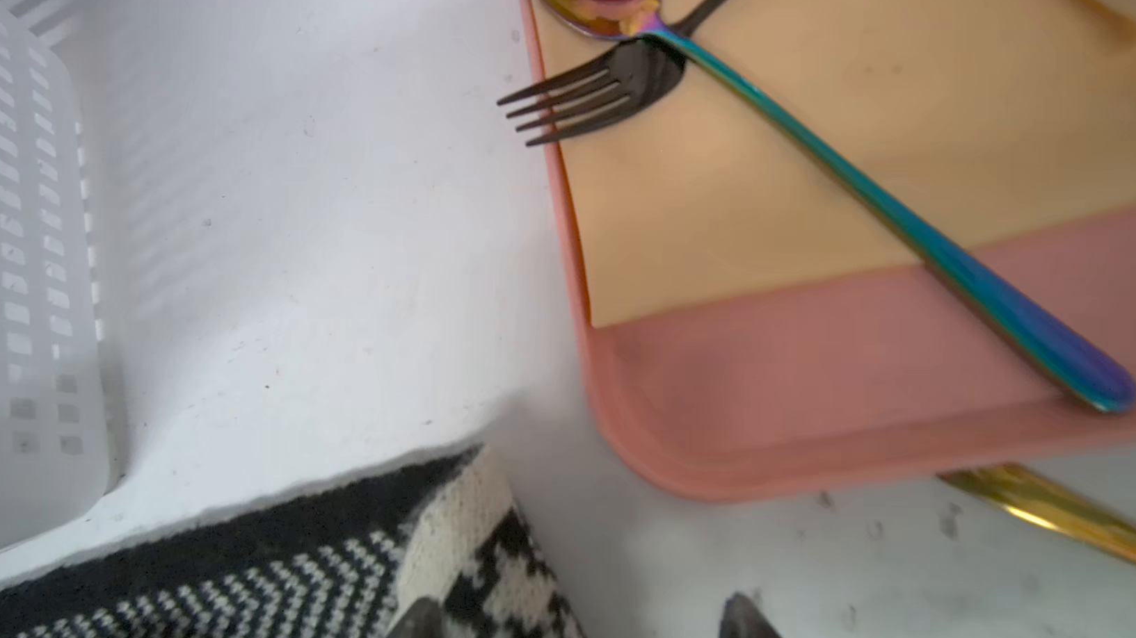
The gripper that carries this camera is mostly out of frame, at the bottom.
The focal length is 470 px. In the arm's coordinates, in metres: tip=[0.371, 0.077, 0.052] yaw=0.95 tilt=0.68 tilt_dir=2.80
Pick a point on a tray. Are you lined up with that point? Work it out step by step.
Tray: at (810, 388)
Going straight down, the gripper lands at: (607, 569)
Error right in the picture ≈ 0.058 m
Error up in the picture ≈ 0.049 m
Picture right, in the arm's axes = (cos(yaw), sin(yaw)) = (cos(0.95), sin(0.95)) = (0.582, 0.813)
Picture up, in the arm's axes = (-sin(yaw), cos(yaw)) = (-0.813, 0.582)
Move = error right · picture right + error up · picture up = 0.058 · (0.582, 0.813) + 0.049 · (-0.813, 0.582) = (-0.006, 0.076) m
New position = tip + move = (0.371, 0.077) + (-0.006, 0.076) = (0.365, 0.153) m
Length of the move = √((-0.006)² + 0.076²) = 0.076 m
Lined up (within 0.02 m)? 0.076 ≥ 0.02, so no
